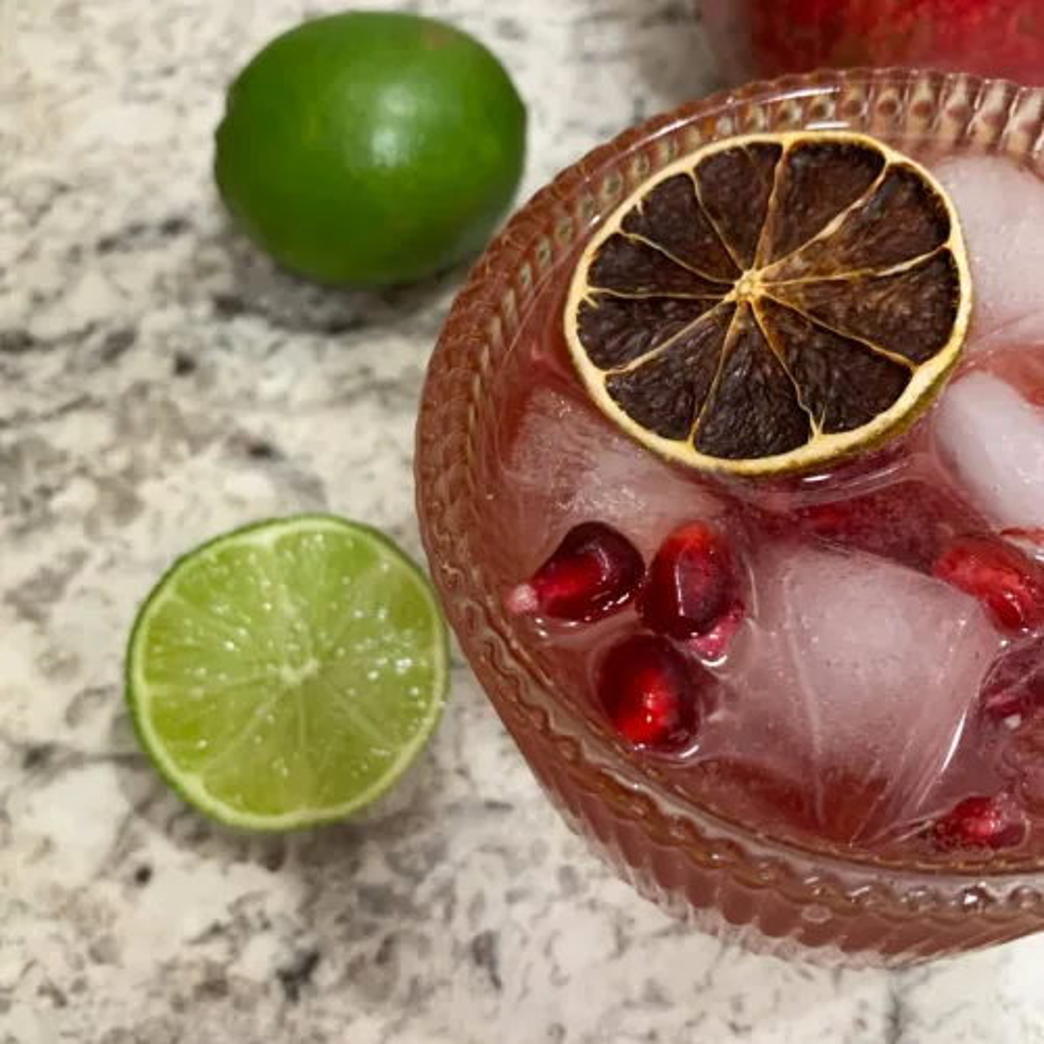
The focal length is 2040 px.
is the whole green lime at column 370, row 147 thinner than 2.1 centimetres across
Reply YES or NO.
NO
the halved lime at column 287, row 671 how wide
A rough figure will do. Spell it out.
Five centimetres
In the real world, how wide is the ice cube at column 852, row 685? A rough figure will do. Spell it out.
Three centimetres
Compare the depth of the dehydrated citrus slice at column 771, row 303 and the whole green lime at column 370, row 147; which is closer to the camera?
The dehydrated citrus slice
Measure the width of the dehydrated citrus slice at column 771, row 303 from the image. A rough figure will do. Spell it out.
Five centimetres
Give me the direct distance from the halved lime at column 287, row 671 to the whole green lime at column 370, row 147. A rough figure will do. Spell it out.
Nine centimetres
